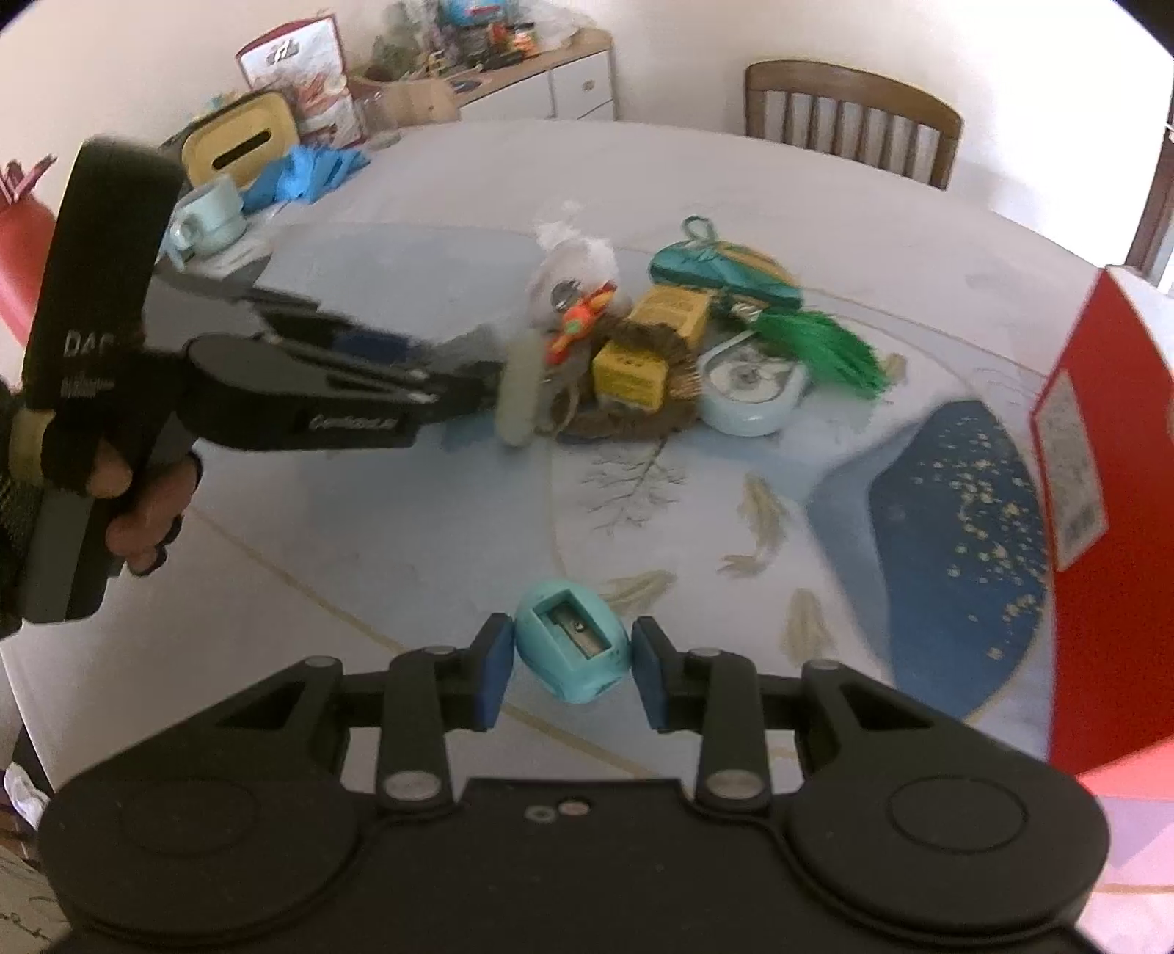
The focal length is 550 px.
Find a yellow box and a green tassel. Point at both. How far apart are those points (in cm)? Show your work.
Yellow box: pixel (625, 376), depth ~ 23.0 cm
Green tassel: pixel (837, 356), depth ~ 25.0 cm
Difference across the image ~ 11.4 cm
Depth difference = 25.0 - 23.0 = 2.0 cm
Distance = sqrt(difference across the image**2 + depth difference**2) = sqrt(11.4**2 + 2.0**2) = 11.6 cm
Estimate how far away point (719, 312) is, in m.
0.26
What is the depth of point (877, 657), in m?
0.17
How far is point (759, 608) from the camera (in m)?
0.19
